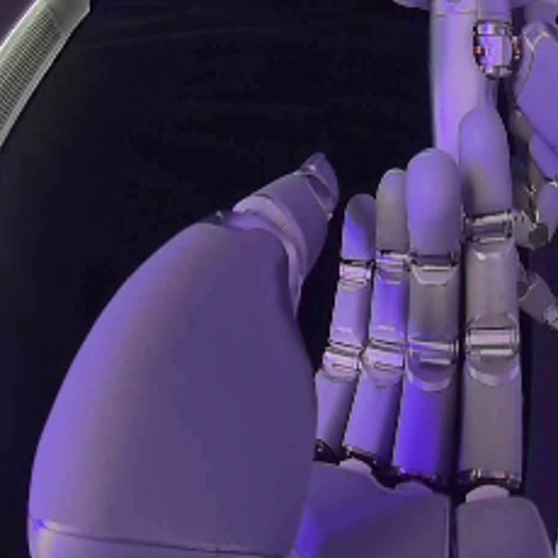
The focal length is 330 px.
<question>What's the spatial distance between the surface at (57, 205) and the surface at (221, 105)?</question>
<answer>57.5 centimeters.</answer>
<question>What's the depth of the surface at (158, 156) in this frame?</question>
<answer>88.2 centimeters.</answer>
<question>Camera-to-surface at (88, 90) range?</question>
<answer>104.0 centimeters.</answer>
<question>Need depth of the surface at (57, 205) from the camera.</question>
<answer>89.9 centimeters.</answer>
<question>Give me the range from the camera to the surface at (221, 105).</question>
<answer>88.7 centimeters.</answer>
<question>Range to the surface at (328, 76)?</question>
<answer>83.5 centimeters.</answer>
